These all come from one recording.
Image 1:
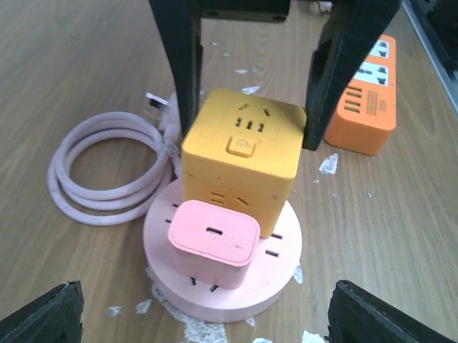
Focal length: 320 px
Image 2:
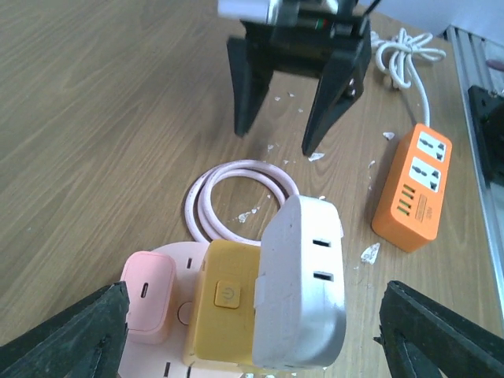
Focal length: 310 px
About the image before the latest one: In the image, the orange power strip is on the right.
